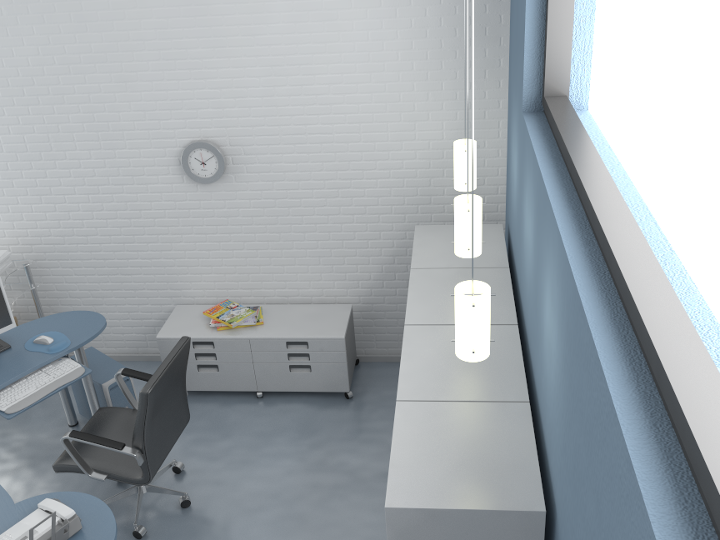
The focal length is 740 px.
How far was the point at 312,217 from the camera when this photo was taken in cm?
479

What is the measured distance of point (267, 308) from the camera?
502cm

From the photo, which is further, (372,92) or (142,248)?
(142,248)

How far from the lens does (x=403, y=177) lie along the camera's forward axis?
15.1 ft

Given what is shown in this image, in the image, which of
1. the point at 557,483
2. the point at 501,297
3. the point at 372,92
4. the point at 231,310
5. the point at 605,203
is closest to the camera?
the point at 605,203

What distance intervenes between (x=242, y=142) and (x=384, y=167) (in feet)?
2.95

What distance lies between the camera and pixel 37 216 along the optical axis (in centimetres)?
501

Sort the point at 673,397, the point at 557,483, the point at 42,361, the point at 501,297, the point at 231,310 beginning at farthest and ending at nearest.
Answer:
the point at 231,310, the point at 42,361, the point at 501,297, the point at 557,483, the point at 673,397

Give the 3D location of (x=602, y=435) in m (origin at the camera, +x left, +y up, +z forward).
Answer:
(-0.53, -0.36, 1.60)

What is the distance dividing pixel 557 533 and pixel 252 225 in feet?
10.0

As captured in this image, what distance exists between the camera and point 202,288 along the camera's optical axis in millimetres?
5134

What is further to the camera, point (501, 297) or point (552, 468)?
point (501, 297)

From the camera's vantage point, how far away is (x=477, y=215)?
3143mm

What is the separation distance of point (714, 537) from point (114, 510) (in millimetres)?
3621

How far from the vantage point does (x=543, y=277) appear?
2.65 m

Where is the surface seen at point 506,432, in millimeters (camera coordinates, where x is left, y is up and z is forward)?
(-540, -599, 2721)

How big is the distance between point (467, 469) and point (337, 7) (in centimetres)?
275

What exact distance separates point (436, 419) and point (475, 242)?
2.68 feet

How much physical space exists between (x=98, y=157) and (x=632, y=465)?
165 inches

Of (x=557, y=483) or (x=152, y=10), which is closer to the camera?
(x=557, y=483)

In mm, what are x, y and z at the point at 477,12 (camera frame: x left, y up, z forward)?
(-658, 1434, 4105)

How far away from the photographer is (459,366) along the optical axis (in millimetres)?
3115

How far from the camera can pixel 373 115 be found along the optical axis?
444cm
